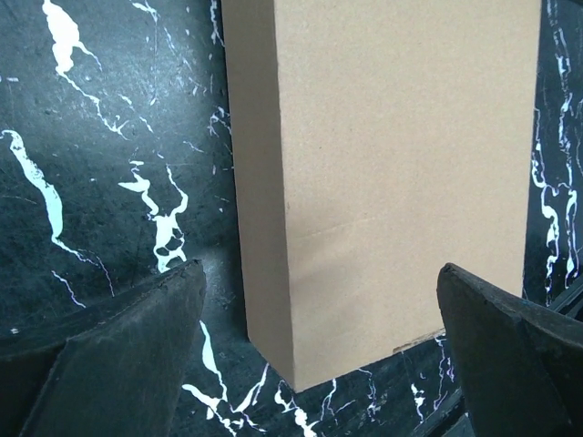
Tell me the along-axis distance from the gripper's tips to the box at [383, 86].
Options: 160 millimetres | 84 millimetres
84 millimetres
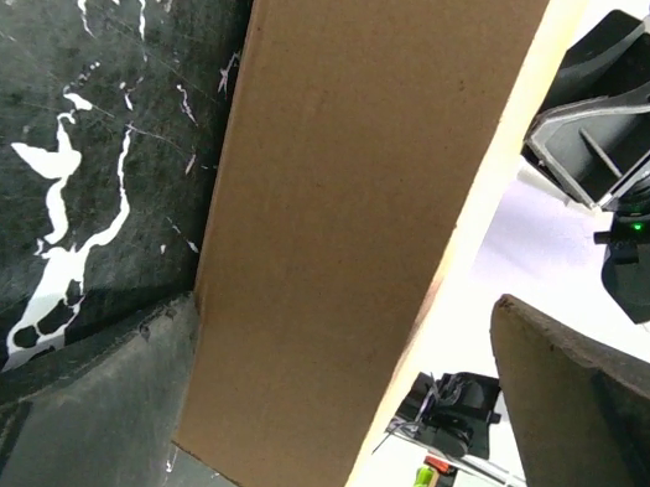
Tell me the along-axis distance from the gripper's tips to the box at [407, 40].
14 millimetres
